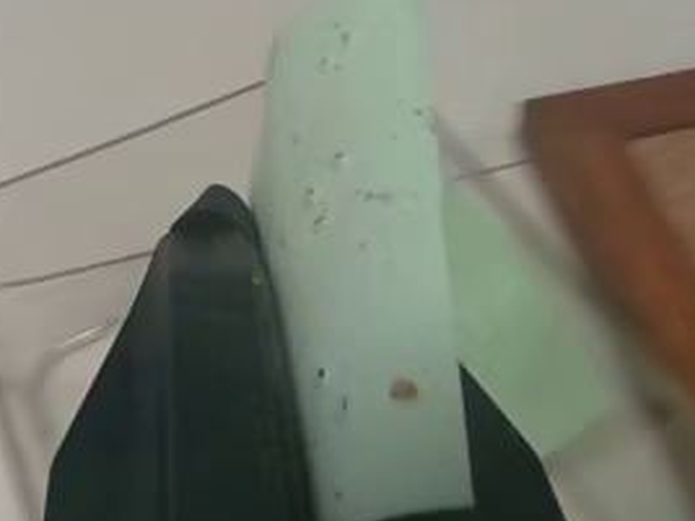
* **more remote of the spot at 683,299 and the spot at 403,226:** The spot at 683,299.
* **farther from camera (the green note near 361,268 vs the spot at 670,483):** The spot at 670,483.
* **the green note near 361,268 → the spot at 304,519 length:** 0.018 m.
* **camera depth of the spot at 304,519:** 0.065 m.
